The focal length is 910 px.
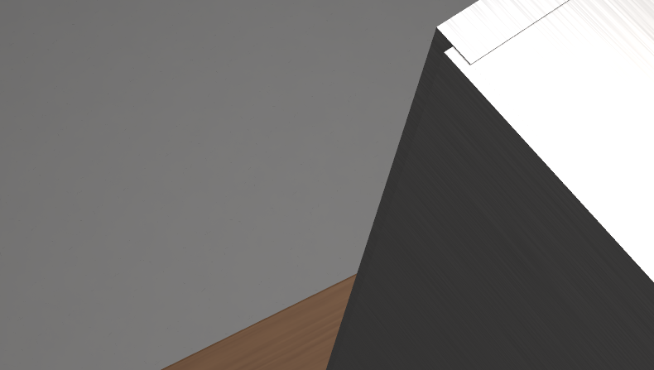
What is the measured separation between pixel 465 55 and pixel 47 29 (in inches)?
64.89

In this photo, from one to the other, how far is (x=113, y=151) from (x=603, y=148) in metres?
1.506

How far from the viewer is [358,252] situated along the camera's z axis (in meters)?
1.641

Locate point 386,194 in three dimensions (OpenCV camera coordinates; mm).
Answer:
(25, 4, 381)

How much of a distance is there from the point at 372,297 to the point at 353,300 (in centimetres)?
4.8

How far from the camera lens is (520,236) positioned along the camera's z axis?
0.959ft

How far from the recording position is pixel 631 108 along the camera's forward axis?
0.867 ft

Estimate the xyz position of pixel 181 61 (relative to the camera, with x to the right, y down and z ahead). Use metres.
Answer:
(-0.283, -0.240, 1.775)

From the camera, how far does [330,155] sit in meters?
1.716

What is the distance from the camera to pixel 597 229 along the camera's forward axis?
0.252m

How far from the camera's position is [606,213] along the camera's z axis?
250 millimetres

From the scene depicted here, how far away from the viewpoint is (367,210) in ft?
5.498

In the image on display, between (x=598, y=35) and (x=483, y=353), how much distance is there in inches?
6.17

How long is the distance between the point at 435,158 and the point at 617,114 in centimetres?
6.9

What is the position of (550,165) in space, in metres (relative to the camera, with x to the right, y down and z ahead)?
(0.062, -0.005, 0.255)

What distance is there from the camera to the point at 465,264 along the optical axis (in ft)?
1.123

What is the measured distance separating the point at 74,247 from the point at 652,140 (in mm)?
1455

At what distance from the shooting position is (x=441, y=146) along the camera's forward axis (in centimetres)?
30.4
